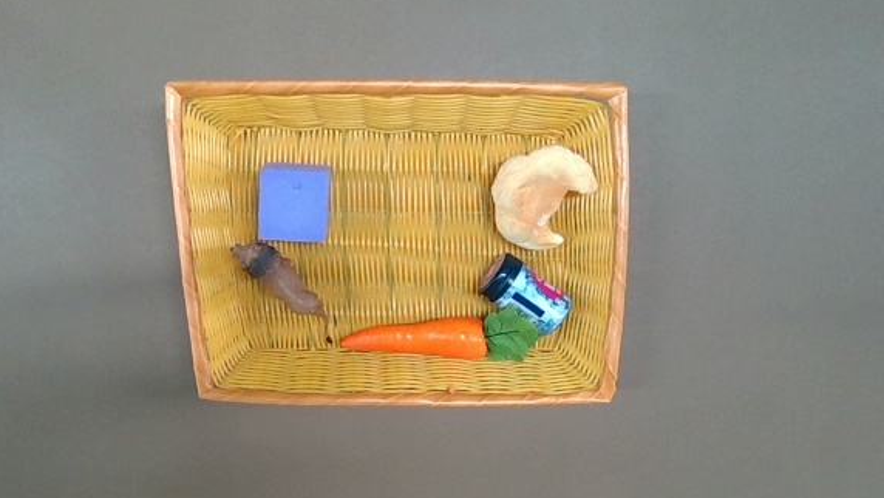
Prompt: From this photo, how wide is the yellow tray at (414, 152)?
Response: 39.4 cm

